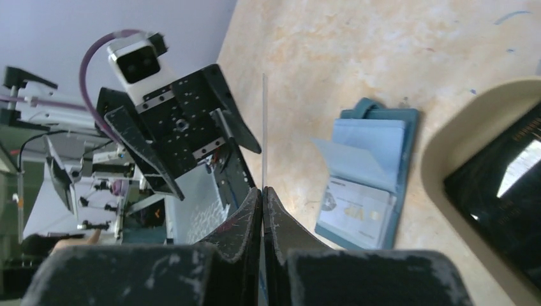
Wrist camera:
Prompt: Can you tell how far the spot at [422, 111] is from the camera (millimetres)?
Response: Its depth is about 260 mm.

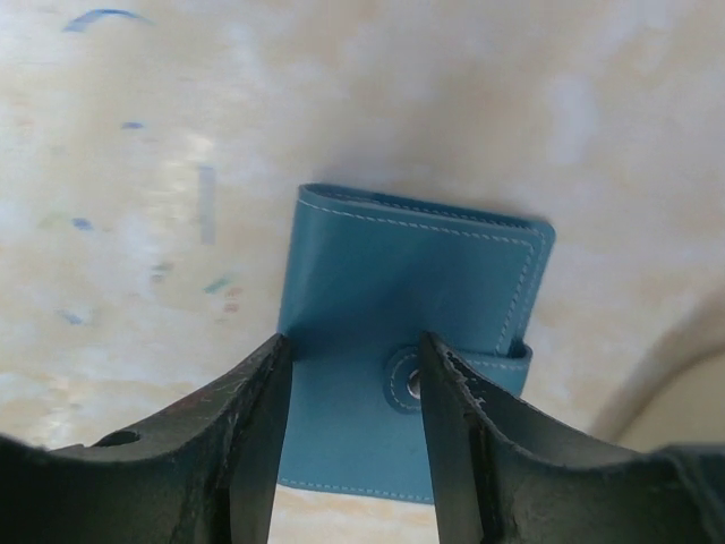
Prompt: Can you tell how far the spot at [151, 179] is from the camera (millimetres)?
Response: Its depth is about 145 mm.

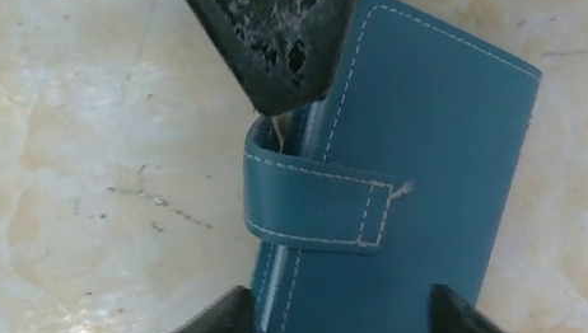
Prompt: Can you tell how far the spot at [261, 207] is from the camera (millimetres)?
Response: Its depth is about 128 mm.

